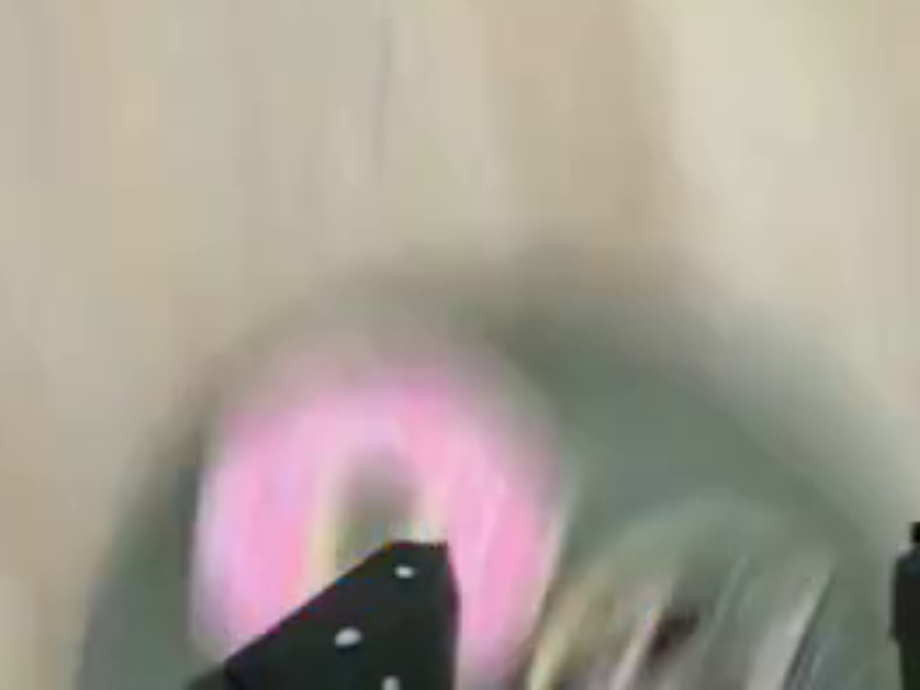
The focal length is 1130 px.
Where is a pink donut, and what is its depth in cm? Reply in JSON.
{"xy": [400, 418], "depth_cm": 24.5}
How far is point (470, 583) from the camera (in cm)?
24.6
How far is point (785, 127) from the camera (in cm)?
28.2
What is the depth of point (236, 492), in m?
0.251
